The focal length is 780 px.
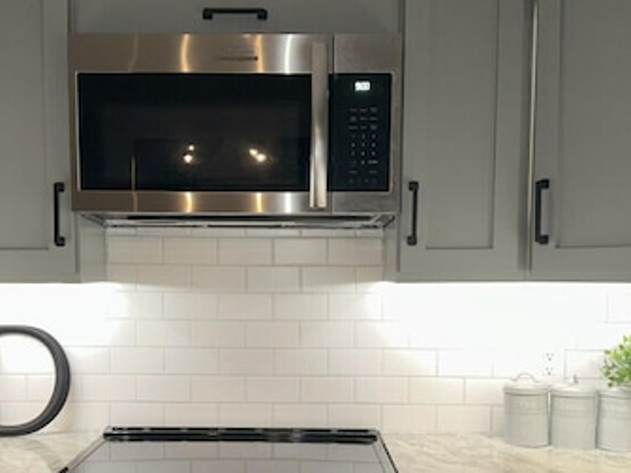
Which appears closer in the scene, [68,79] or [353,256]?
[68,79]

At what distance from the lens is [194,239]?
7.73ft

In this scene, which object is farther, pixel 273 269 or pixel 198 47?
pixel 273 269

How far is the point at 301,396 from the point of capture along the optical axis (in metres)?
2.34

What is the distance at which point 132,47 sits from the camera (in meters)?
1.95

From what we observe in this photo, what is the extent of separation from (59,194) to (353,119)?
79 centimetres

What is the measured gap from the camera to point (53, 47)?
80.8 inches

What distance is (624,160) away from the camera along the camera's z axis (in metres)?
1.94

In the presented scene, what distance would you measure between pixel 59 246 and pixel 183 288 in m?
0.43

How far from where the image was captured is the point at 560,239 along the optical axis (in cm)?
202

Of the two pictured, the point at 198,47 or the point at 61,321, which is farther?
the point at 61,321

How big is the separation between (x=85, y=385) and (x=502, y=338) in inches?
50.2

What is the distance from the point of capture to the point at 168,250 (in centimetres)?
235

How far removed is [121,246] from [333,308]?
67 cm

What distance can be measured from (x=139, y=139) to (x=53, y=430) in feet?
3.17

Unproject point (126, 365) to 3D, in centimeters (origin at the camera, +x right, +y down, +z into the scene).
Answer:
(-58, 39, 232)

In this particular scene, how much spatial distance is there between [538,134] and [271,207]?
713 millimetres

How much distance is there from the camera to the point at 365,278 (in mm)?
2351

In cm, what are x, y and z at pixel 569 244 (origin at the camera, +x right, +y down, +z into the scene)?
(64, 3, 200)

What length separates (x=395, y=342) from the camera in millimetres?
2346

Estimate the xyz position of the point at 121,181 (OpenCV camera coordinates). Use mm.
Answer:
(-482, -135, 1926)
